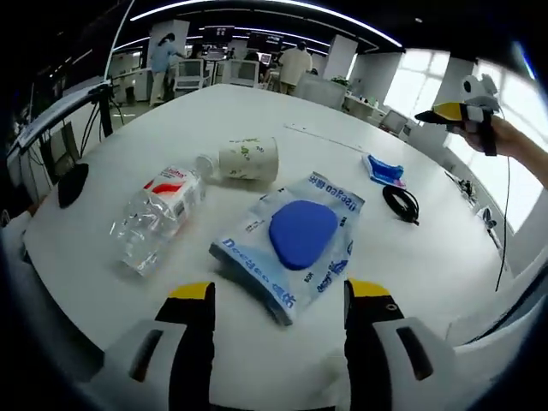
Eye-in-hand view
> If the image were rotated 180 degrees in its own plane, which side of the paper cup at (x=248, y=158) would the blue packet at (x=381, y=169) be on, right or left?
left
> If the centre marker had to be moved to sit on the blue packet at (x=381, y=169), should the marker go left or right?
right
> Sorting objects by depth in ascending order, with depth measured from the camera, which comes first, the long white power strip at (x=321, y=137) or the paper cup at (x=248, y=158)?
the paper cup
